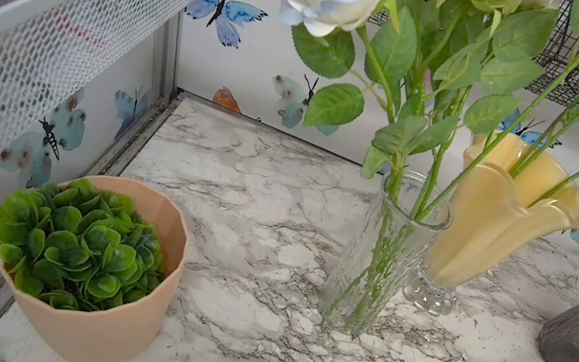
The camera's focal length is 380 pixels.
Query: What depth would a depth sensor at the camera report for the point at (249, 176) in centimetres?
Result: Around 60.7 cm.
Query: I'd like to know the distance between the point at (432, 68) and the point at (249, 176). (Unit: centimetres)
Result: Around 35.6 cm.
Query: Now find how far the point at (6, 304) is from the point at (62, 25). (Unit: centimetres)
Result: Around 32.2 cm.
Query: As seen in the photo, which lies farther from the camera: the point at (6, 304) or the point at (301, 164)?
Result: The point at (301, 164).
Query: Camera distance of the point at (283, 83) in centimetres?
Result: Around 68.8 cm.
